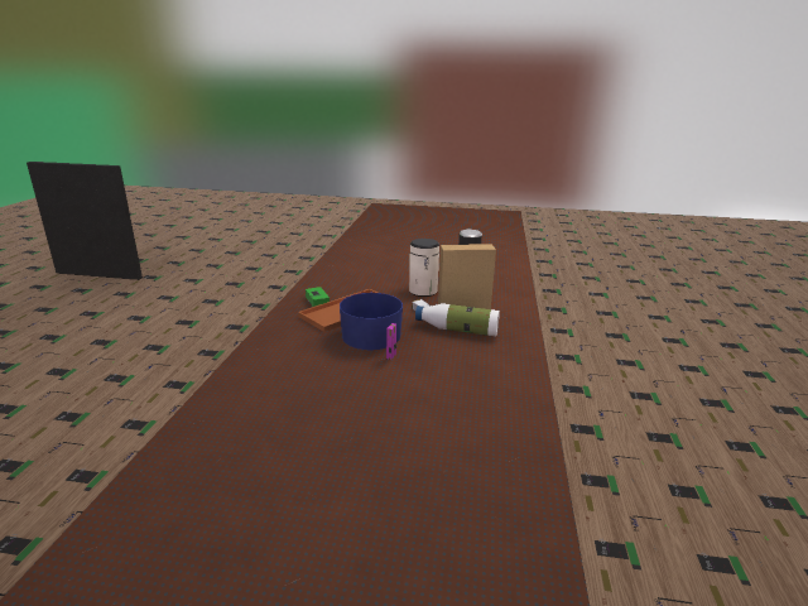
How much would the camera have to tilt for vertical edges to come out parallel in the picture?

~24°.

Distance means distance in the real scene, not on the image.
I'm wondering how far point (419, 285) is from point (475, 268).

~0.168m.

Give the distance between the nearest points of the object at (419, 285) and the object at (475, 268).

~0.074m.

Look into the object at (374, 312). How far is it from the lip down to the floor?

~0.060m.

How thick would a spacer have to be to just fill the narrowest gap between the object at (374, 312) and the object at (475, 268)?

~0.104m.

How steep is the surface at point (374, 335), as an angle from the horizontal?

~87°.

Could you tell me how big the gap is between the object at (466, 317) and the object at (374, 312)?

~0.036m.

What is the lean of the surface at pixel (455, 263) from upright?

~0°.

